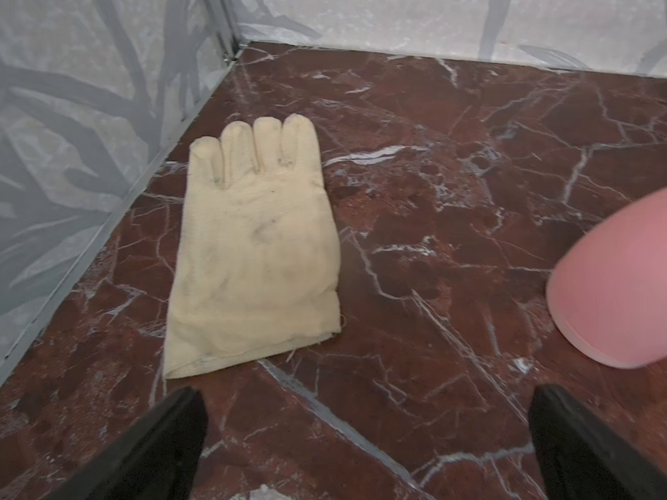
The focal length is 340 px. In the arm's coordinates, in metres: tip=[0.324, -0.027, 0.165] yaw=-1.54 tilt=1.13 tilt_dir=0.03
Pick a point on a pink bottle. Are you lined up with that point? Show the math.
Pink bottle: pixel (655, 277)
Going straight down, the gripper lands at: (369, 454)
Error right in the picture ≈ 0.154 m
Error up in the picture ≈ 0.066 m
Picture right, in the arm's axes = (cos(yaw), sin(yaw)) = (cos(-1.54), sin(-1.54)) = (0.031, -1.000)
Picture up, in the arm's axes = (-sin(yaw), cos(yaw)) = (1.000, 0.031)
Move = error right × picture right + error up × picture up = 0.154 × (0.031, -1.000) + 0.066 × (1.000, 0.031) = (0.071, -0.152) m
Target = tip + move = (0.324, -0.027) + (0.071, -0.152) = (0.395, -0.179) m
Length of the move = √(0.071² + (-0.152)²) = 0.168 m
Lined up (within 0.02 m)? 0.168 ≥ 0.02, so no
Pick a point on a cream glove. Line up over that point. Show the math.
Cream glove: pixel (253, 292)
Going straight down, the gripper lands at: (369, 454)
Error right in the picture ≈ -0.093 m
Error up in the picture ≈ 0.102 m
Picture right, in the arm's axes = (cos(yaw), sin(yaw)) = (cos(-1.54), sin(-1.54)) = (0.031, -1.000)
Picture up, in the arm's axes = (-sin(yaw), cos(yaw)) = (1.000, 0.031)
Move = error right × picture right + error up × picture up = -0.093 × (0.031, -1.000) + 0.102 × (1.000, 0.031) = (0.099, 0.096) m
Target = tip + move = (0.324, -0.027) + (0.099, 0.096) = (0.423, 0.069) m
Length of the move = √(0.099² + 0.096²) = 0.138 m
Lined up before the move (within 0.02 m)? 0.138 ≥ 0.02, so no
